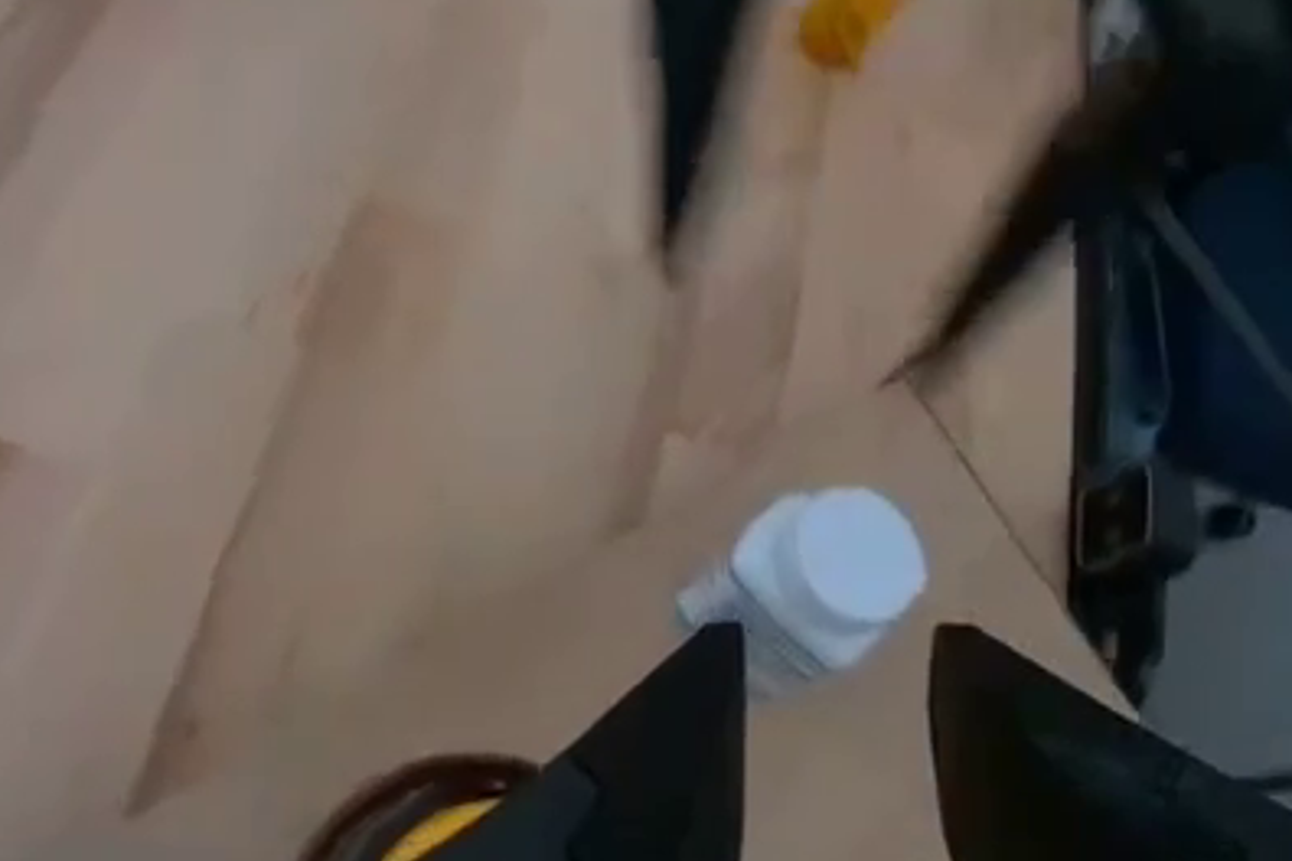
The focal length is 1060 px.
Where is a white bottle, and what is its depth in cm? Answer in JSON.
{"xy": [817, 585], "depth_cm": 28.4}
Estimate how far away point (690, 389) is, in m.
0.441
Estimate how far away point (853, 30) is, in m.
0.518
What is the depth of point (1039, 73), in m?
0.606
